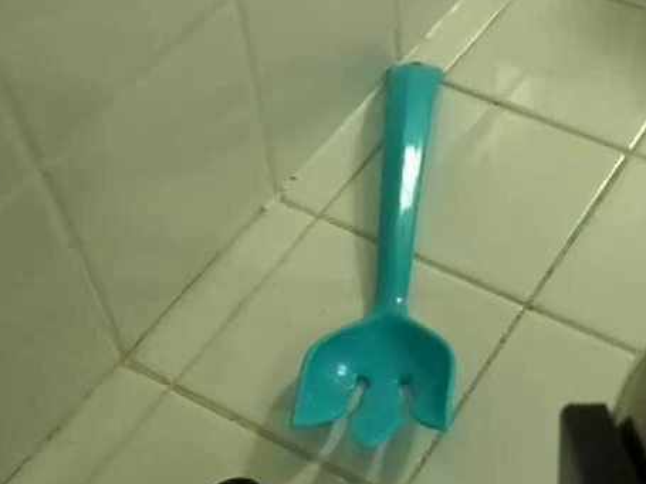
Q1. How much is the distance from the spot at pixel (321, 383) to the spot at pixel (87, 179)? (Unit: millimeters)
A1. 117 millimetres.

Q2. Distance of the spot at pixel (193, 371) from the lens? (Unit: millimeters)
A2. 451 millimetres.

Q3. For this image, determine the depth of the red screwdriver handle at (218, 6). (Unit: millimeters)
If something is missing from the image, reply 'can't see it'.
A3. can't see it

Q4. Judging from the image, how far is the turquoise utensil at (379, 361) from the spot at pixel (455, 112)? (Unit: millimeters)
If something is missing from the image, reply 'can't see it'.
A4. 165 millimetres.

